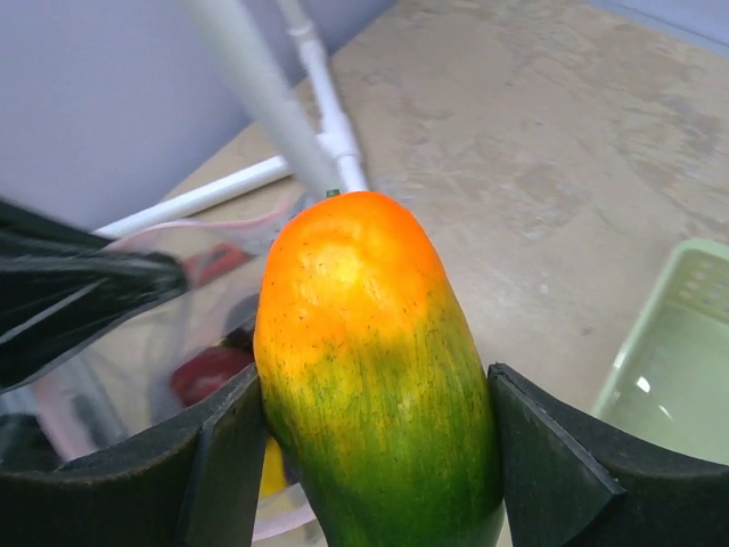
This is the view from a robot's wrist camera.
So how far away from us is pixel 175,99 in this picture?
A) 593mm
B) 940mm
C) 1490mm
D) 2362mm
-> A)
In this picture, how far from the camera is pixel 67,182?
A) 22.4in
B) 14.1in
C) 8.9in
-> A)
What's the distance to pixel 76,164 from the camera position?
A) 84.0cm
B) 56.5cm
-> B)
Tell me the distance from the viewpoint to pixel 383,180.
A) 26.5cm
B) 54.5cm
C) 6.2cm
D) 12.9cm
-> B)
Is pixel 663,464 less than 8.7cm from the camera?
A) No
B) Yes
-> B)
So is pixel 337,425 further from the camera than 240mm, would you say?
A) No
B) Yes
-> A)
